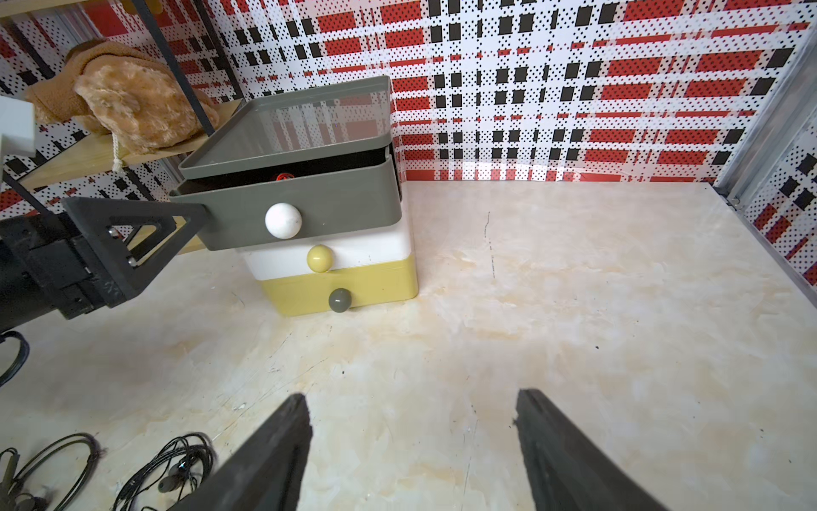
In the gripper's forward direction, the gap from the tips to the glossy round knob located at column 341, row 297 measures 23cm.
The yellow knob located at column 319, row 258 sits 24cm from the gripper's fingertips.
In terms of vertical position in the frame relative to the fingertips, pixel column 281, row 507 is further down.
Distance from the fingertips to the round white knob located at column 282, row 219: 22cm.
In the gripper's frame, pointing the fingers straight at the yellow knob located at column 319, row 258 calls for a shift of 10cm to the left and 6cm down.
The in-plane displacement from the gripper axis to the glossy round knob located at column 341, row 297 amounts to 9cm to the left and 12cm down.
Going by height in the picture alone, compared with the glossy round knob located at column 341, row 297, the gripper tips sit lower.
